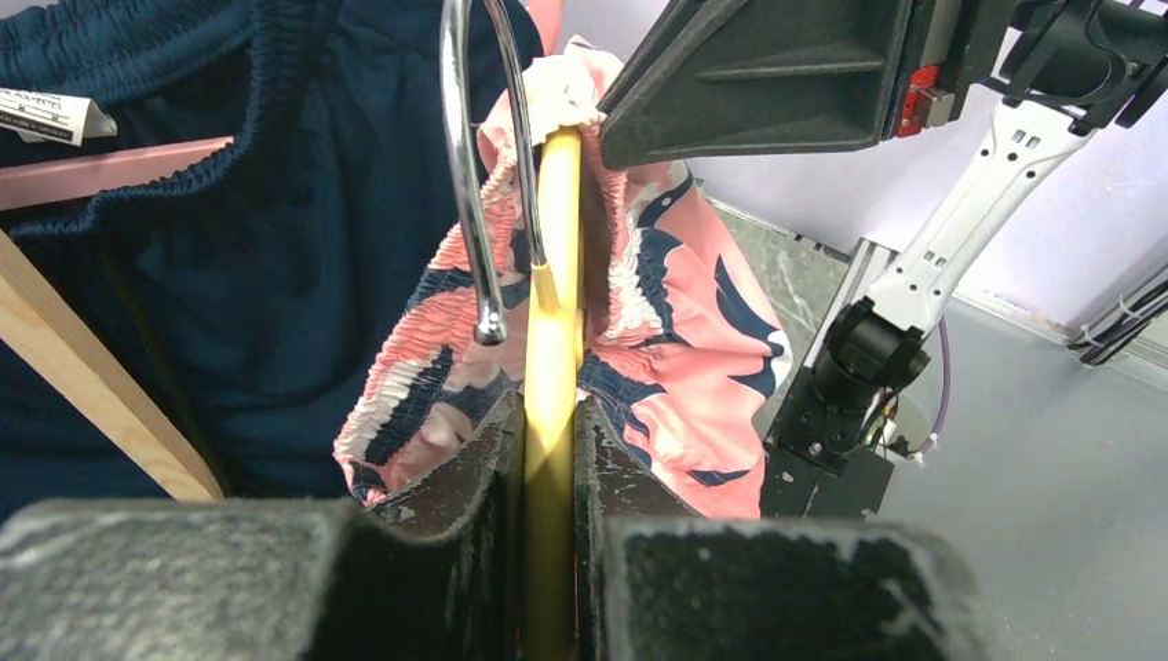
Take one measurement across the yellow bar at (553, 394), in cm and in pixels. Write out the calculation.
Real span ~ 1.1 cm
Endpoints: (526, 394), (575, 395)
Span in pixels = sqrt((575 - 526)**2 + (395 - 394)**2) = 49 px
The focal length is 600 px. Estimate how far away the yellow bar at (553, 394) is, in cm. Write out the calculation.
Distance from the camera = focal length * real span / span in pixels = 600 * 1.1 / 49 = 13.5 cm
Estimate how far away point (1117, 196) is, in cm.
64.6
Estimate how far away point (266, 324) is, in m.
0.33
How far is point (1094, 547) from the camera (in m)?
0.57
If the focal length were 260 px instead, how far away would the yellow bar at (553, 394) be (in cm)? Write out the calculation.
Distance from the camera = focal length * real span / span in pixels = 260 * 1.1 / 49 = 5.8 cm
